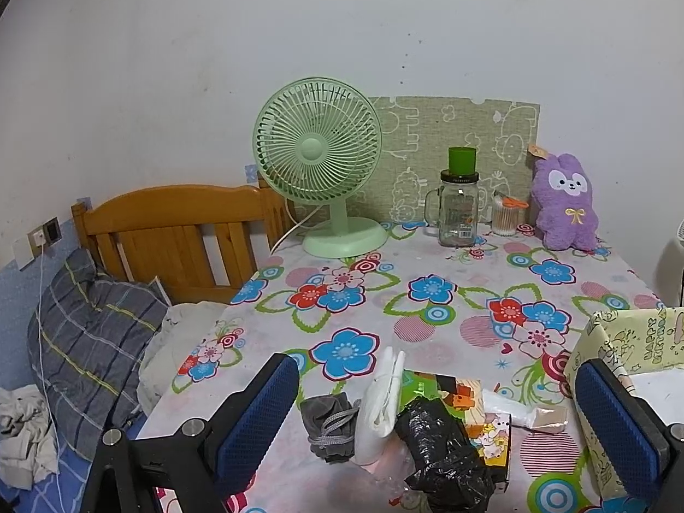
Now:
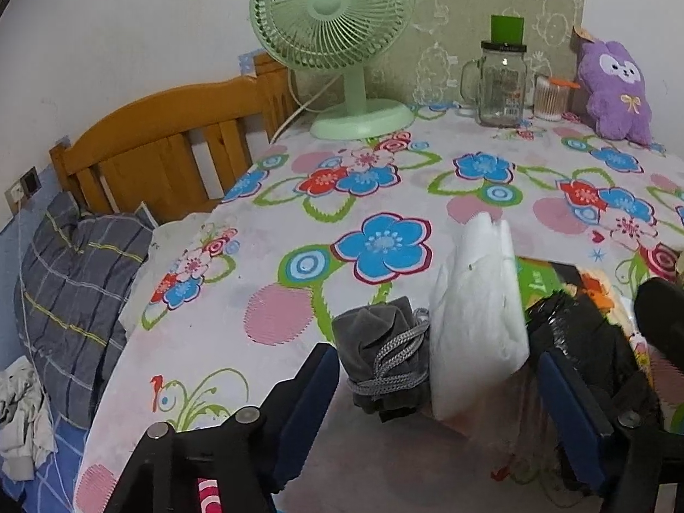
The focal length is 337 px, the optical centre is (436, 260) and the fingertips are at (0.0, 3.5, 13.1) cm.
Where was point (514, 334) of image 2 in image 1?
[387, 418]
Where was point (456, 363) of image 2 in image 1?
[362, 431]
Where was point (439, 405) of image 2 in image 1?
[358, 455]
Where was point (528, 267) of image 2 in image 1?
[417, 380]
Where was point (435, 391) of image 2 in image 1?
[355, 448]
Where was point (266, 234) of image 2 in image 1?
[264, 336]
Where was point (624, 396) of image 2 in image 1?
[446, 460]
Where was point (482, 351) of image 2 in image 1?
[367, 426]
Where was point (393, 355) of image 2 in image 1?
[331, 424]
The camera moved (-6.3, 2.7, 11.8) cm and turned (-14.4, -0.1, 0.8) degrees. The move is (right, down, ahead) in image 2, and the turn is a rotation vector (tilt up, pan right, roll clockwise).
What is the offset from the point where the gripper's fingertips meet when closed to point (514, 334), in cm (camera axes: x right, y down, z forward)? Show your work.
In image 1: (387, 418)
Lens distortion: too large to triangulate
Estimated depth ~ 12.2 cm
Right of the camera = (x - centre x) * depth / focal length = (514 - 436) * 12.2 / 337 = 2.8 cm
Down from the camera = (y - centre y) * depth / focal length = (334 - 260) * 12.2 / 337 = 2.7 cm
Offset = (right, down, depth) - fingertips = (2.8, 2.7, 12.2) - (0.0, 3.5, 13.1) = (2.8, -0.8, -0.9) cm
Between the fingers? maybe
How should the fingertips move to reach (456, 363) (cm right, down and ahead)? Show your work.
In image 1: (362, 431)
Lens distortion: too large to triangulate
Estimated depth ~ 13.5 cm
Right of the camera = (x - centre x) * depth / focal length = (456 - 436) * 13.5 / 337 = 0.8 cm
Down from the camera = (y - centre y) * depth / focal length = (363 - 260) * 13.5 / 337 = 4.1 cm
Offset = (right, down, depth) - fingertips = (0.8, 4.1, 13.5) - (0.0, 3.5, 13.1) = (0.8, 0.6, 0.4) cm
Between the fingers? yes
